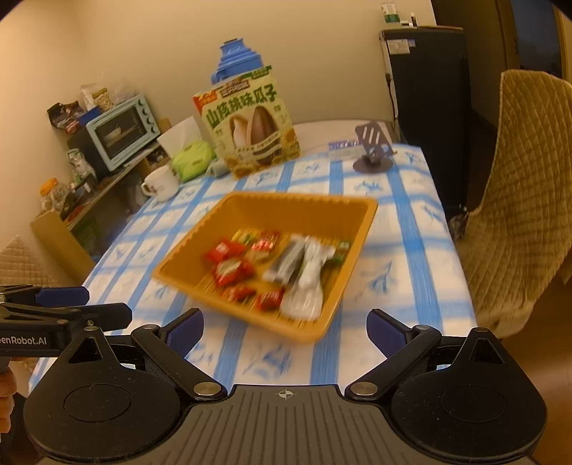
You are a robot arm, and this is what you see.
> 300 millimeters — is pixel x=399, y=151 closer than that to the camera? Write 1 for yes and 0 for no.
0
> Where along the depth axis is pixel x=338, y=343, counting from the camera? Roughly is fine.
280 millimeters.
> As seen in the photo, which lies farther from the camera: pixel x=458, y=165 or pixel x=237, y=160?
Pixel x=458, y=165 is farther.
